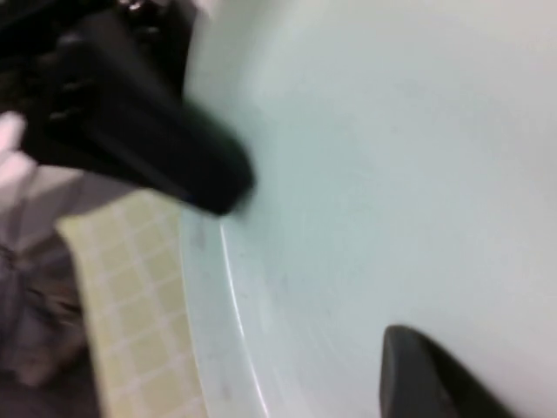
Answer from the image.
Comparing the spot at column 103, row 226 and the spot at column 37, row 137, the more distant object is the spot at column 103, row 226.
The camera sees the spot at column 446, row 406 at a depth of 84 millimetres.
Relative to the camera, the spot at column 50, row 400 sits at a depth of 1088 millimetres.
Checking the spot at column 423, row 370 against the spot at column 152, row 321, the farther from the camera turns out to be the spot at column 152, row 321.
The estimated depth of the spot at column 148, row 292 from the camera is 512 millimetres.
